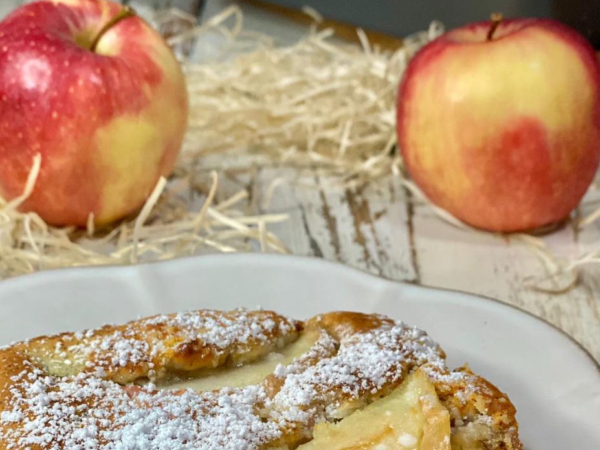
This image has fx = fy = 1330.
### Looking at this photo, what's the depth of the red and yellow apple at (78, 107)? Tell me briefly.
About 40.2 cm from the camera.

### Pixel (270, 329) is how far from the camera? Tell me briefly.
32.1 cm or so.

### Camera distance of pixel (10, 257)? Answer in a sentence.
I'd estimate 40.4 cm.

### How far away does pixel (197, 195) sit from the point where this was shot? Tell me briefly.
Estimated at 46.8 cm.

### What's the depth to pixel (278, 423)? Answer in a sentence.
Pixel (278, 423) sits about 29.1 cm away.

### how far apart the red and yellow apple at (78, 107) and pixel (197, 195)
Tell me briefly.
Estimated: 7.7 cm.

